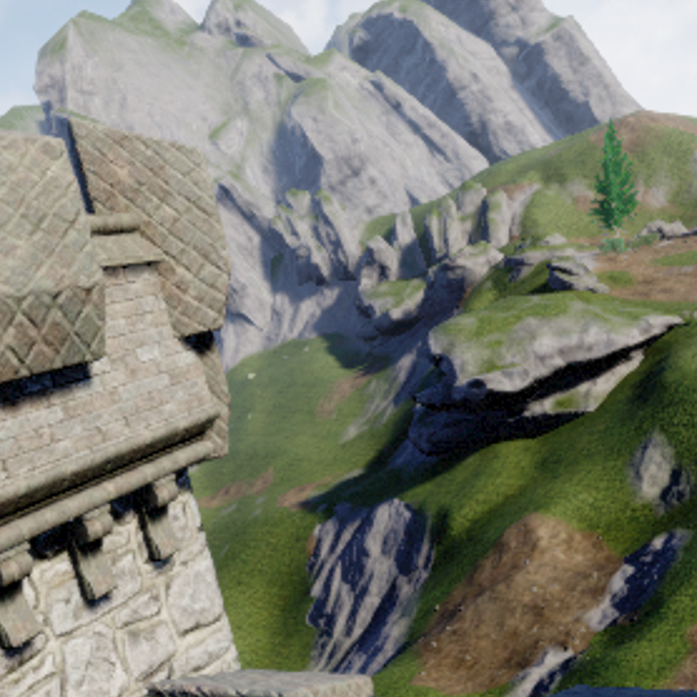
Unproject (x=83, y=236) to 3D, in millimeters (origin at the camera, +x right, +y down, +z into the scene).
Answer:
(-2219, -894, 6744)

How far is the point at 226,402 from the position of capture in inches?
343

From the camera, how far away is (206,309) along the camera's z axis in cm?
844

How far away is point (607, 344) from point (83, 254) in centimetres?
4232

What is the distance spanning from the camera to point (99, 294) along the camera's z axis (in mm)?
6819

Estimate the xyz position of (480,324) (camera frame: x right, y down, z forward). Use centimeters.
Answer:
(760, -107, 4929)

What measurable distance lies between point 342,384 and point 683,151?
126 ft

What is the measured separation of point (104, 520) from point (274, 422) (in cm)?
7144

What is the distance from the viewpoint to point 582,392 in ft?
152

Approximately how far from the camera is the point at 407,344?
76.9 m

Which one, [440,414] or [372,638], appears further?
[440,414]

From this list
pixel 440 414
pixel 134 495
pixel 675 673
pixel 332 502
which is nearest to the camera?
pixel 134 495

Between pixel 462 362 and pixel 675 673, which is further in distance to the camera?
pixel 462 362

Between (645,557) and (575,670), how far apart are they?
712 centimetres

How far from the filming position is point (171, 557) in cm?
832

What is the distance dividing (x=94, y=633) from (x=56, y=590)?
0.62 m

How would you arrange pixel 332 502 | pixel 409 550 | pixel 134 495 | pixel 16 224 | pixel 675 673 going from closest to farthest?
pixel 16 224, pixel 134 495, pixel 675 673, pixel 409 550, pixel 332 502

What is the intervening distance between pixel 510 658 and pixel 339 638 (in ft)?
50.8

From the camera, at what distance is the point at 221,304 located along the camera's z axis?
8488 mm

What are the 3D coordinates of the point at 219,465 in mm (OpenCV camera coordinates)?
(-12553, 11398, 75596)

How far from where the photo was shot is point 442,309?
73036mm

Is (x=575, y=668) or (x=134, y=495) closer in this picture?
(x=134, y=495)

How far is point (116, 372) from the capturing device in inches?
295
